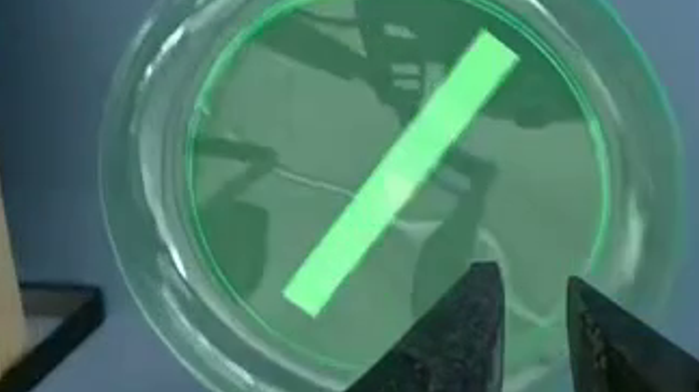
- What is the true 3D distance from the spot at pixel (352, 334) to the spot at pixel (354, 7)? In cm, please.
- It comes to 10.2 cm.
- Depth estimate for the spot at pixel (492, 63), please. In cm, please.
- About 18.5 cm.
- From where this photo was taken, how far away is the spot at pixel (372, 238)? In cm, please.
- 21.3 cm.
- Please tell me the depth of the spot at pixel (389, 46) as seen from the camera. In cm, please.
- Maybe 19.1 cm.
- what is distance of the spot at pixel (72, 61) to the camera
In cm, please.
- It's about 20.4 cm away.
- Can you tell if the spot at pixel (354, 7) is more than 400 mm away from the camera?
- Nope.
